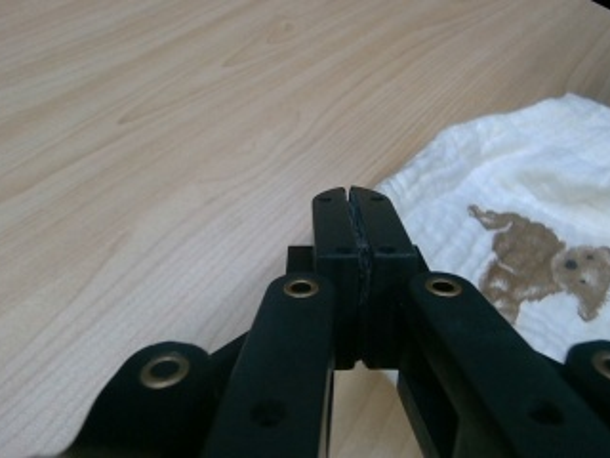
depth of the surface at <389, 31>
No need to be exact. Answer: 30 centimeters.
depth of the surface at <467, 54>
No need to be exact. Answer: 30 centimeters.
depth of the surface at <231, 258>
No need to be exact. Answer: 20 centimeters.
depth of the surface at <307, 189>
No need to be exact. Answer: 22 centimeters.
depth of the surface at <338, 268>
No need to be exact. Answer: 8 centimeters.
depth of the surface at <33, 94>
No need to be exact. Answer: 24 centimeters.
